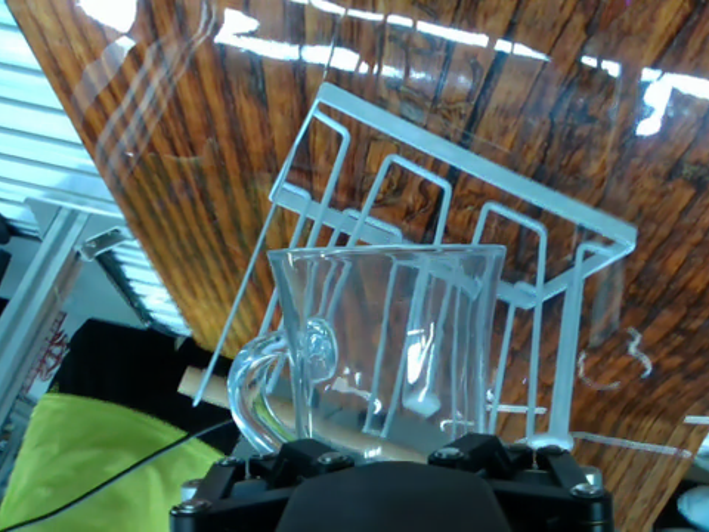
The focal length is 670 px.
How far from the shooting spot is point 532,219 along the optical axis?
459 mm

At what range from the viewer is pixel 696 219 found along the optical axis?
42.1 cm

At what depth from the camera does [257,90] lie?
1.407ft

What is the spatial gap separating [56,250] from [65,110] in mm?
175

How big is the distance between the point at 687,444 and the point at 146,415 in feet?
3.347

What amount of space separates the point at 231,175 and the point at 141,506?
925 mm

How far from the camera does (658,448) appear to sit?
2.356 feet

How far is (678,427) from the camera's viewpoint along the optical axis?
71.3 cm

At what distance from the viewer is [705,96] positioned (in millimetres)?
336

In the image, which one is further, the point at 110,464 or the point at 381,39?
the point at 110,464

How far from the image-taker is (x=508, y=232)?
48.8cm

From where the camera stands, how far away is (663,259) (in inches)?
18.42

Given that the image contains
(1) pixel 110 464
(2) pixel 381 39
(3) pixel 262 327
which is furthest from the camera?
(1) pixel 110 464

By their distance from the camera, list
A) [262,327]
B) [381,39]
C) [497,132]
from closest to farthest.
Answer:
[381,39] < [497,132] < [262,327]

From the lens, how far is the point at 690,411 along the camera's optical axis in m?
0.690

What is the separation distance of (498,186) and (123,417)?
1101mm

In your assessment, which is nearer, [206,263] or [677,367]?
[677,367]

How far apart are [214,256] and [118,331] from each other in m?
0.881

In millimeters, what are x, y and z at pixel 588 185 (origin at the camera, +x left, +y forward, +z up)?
(-150, 421, 52)

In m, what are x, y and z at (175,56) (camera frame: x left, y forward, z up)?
(0.110, 0.422, 0.128)

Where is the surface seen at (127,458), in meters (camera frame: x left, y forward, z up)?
(0.428, 1.292, -0.365)

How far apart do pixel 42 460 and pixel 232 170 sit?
103.3 centimetres

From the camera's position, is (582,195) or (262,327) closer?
(582,195)
